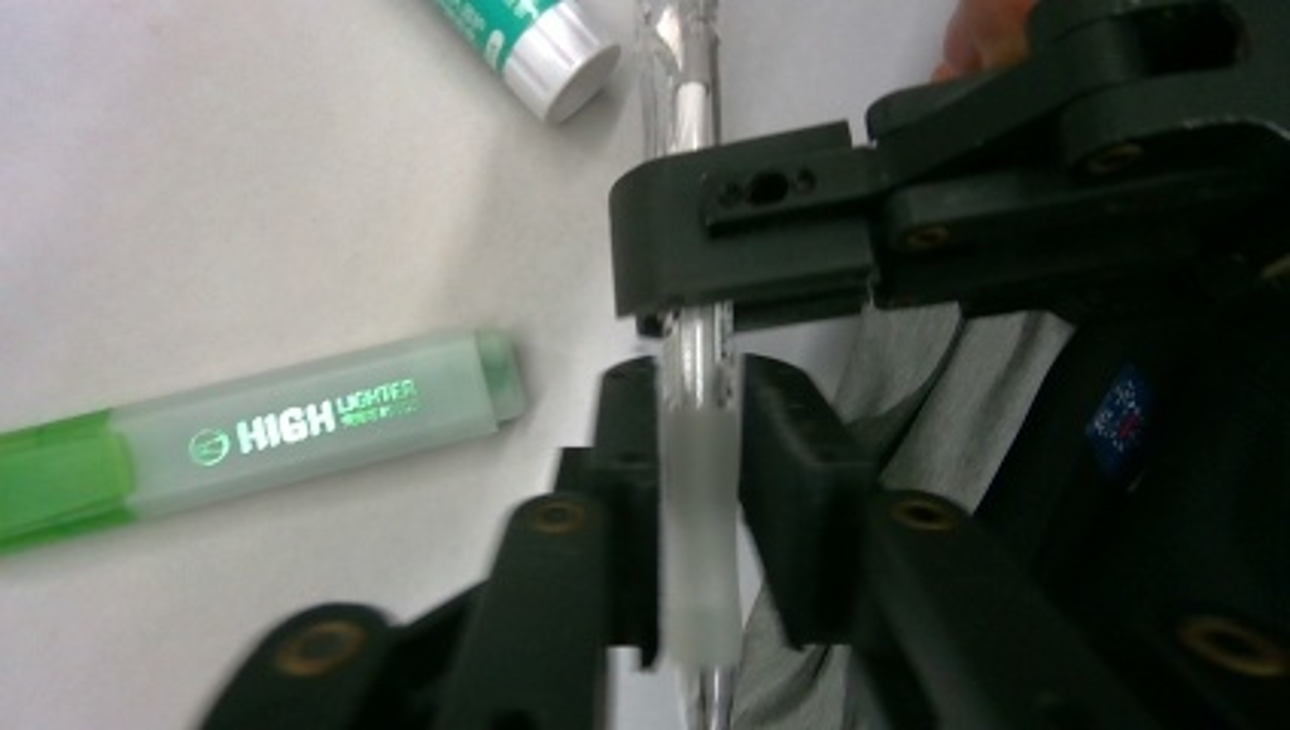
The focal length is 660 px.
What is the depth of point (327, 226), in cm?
15.4
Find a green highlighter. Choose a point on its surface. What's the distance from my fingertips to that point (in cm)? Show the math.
Where the fingertips would meet: at (705, 402), depth ~ 11.2 cm
Green highlighter: at (177, 451), depth ~ 13.2 cm
Ahead = object depth - fingertip depth = 13.2 - 11.2 = 2.0 cm
Right of the fingertips ~ -10.4 cm
Down from the fingertips ~ 1.1 cm
Straight-line distance = sqrt(ahead**2 + right**2 + down**2) = sqrt(2.0**2 + (-10.4)**2 + 1.1**2) = 10.6 cm
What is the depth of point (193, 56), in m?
0.151
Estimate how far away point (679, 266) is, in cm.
8.5
